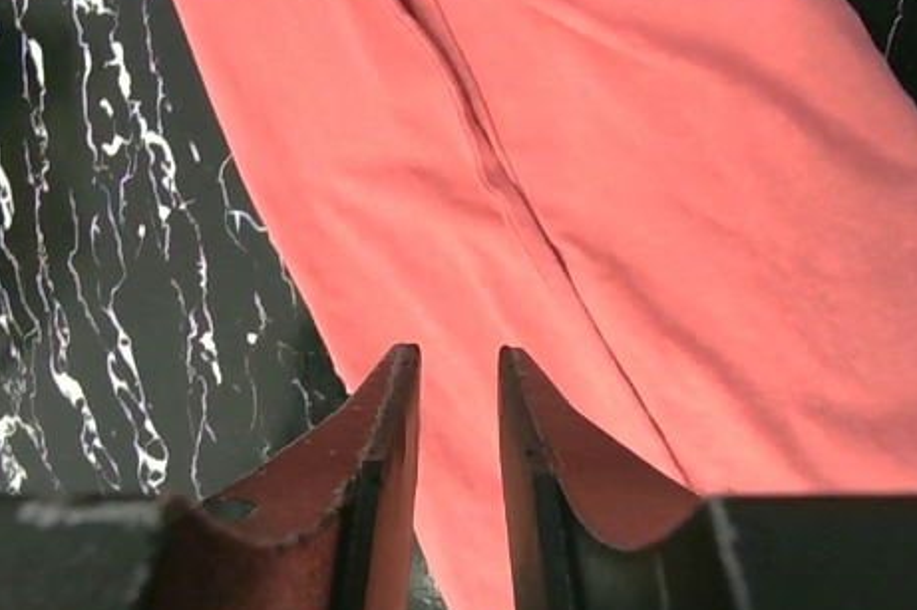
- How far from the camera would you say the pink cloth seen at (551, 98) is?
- ~11.0 inches
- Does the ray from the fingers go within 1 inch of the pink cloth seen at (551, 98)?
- No
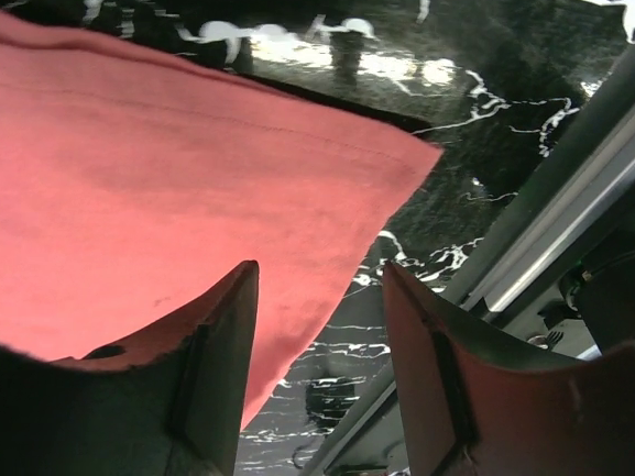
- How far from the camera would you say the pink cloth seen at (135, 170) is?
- ~6.5 inches
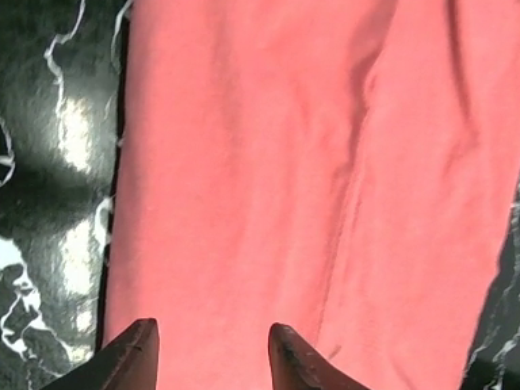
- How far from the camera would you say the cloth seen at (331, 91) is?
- ~9.4 inches
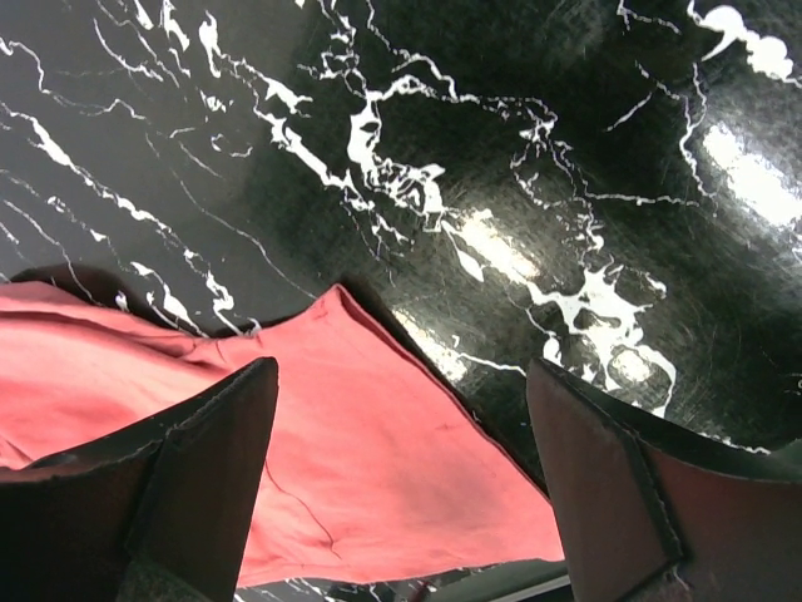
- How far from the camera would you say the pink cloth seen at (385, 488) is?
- ~11.9 inches
